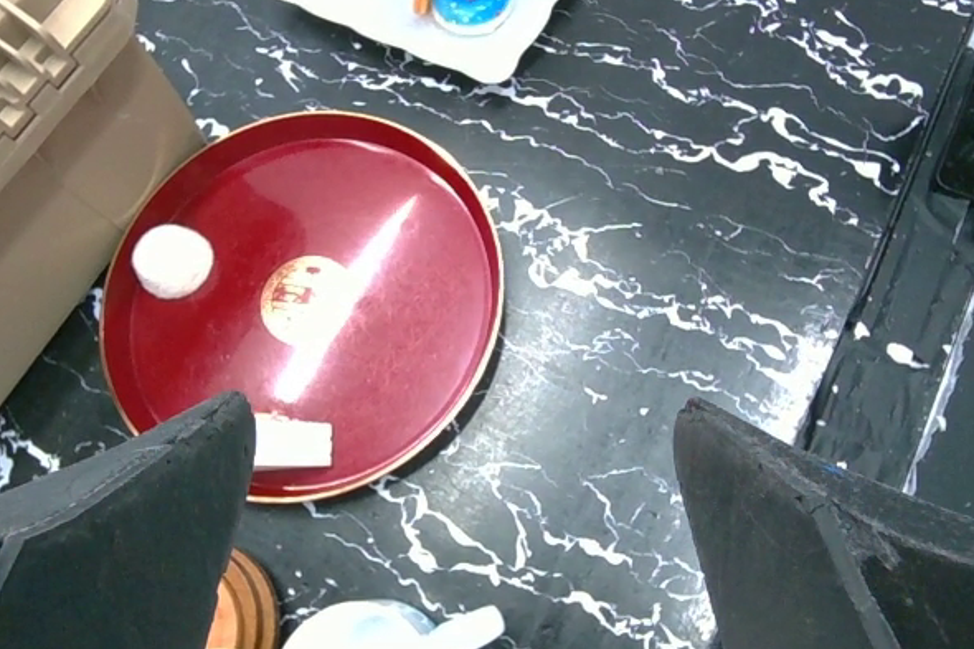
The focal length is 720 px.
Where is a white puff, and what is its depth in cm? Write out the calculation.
Pixel: (172, 256)
Opposite edges: (135, 244), (205, 278)
Span in the image = √((205 − 135)² + (278 − 244)²) = 78 px
Real span ≈ 5.6 cm
Distance from the camera = focal length × real span / span in the image = 720 × 5.6 / 78 = 51.7 cm
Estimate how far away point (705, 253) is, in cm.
52.1
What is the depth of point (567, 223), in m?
0.540
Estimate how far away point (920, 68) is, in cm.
55.0
